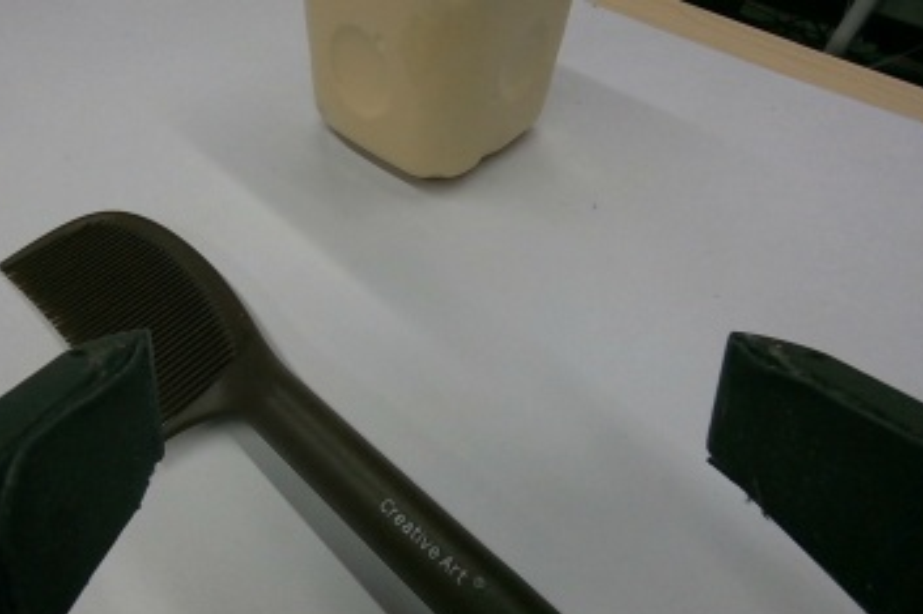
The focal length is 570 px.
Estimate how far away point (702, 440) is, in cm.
16.4
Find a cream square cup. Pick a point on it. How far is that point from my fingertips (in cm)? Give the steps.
Where the fingertips would meet: pixel (430, 345), depth ≈ 11.2 cm
Cream square cup: pixel (430, 69), depth ≈ 18.7 cm
Forward = object depth - fingertip depth = 18.7 - 11.2 = 7.5 cm
Right of the fingertips ≈ 0.6 cm
Down from the fingertips ≈ -8.7 cm
Total distance = √(forward² + right² + down²) = √(7.5² + 0.6² + (-8.7)²) = 11.5 cm
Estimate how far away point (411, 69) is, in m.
0.19
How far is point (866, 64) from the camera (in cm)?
140.9
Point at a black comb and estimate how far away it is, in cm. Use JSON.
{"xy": [111, 275], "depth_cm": 19.2}
